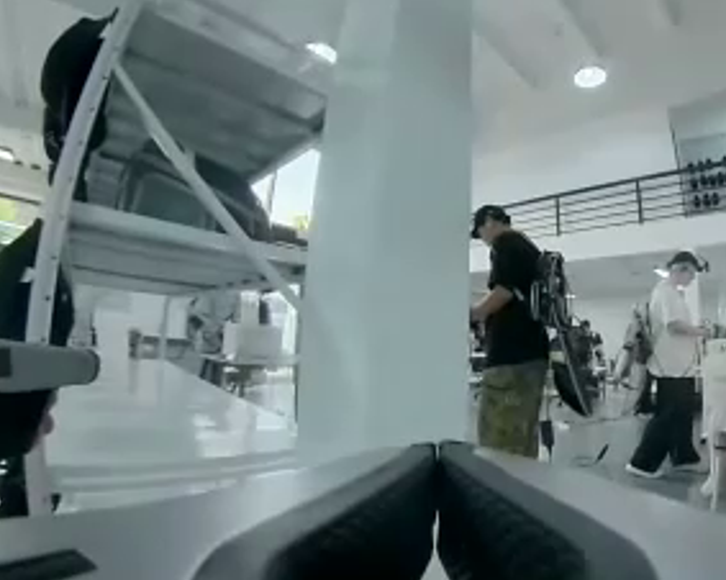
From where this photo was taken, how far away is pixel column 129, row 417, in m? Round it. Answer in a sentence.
Relative to the camera, pixel column 129, row 417 sits at a depth of 0.9 m.
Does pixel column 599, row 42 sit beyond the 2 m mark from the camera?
yes
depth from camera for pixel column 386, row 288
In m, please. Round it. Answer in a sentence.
Pixel column 386, row 288 appears at a camera distance of 0.6 m.
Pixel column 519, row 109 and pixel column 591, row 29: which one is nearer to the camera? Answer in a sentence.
Looking at pixel column 519, row 109 and pixel column 591, row 29, what sits nearer the lens is pixel column 591, row 29.
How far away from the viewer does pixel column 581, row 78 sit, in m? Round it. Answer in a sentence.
The depth of pixel column 581, row 78 is 4.4 m.
